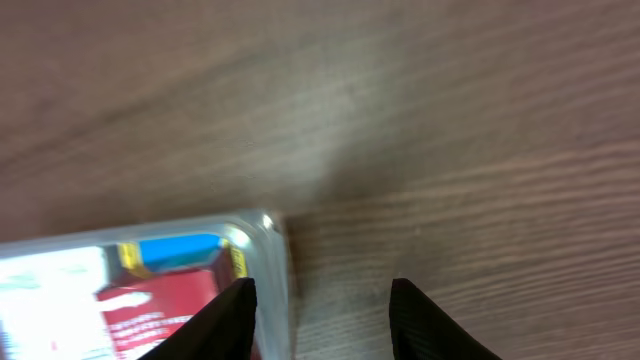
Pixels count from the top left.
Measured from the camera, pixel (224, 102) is 9.1 inches away.
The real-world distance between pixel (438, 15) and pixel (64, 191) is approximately 11.9 inches.
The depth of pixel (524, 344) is 9.1 inches.
